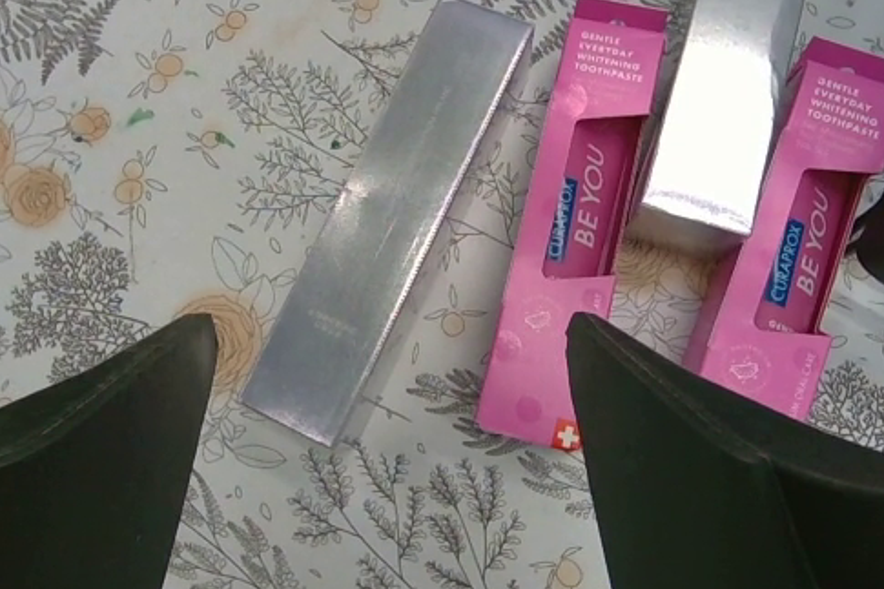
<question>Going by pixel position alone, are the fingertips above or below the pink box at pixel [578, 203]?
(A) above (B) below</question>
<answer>B</answer>
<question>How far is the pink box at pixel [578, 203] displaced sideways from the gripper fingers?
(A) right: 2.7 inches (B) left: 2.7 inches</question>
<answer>A</answer>
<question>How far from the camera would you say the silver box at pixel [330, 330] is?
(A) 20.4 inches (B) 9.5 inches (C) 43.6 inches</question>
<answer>B</answer>
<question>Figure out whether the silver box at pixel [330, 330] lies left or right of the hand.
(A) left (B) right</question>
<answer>A</answer>
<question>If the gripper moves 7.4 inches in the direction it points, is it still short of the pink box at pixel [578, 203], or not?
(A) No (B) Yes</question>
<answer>A</answer>
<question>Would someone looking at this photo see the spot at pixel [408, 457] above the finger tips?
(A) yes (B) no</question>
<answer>B</answer>
